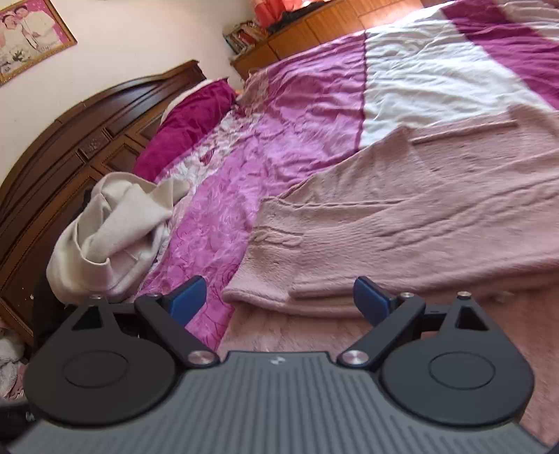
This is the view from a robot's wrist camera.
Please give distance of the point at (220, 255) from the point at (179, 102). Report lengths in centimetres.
~105.1 centimetres.
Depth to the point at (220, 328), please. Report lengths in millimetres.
~268 millimetres.
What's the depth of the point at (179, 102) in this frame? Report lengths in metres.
~1.120 metres.
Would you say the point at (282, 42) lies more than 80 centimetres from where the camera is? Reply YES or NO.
YES.
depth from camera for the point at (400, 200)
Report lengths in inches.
~9.3 inches.
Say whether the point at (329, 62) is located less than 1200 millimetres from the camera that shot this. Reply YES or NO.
YES.
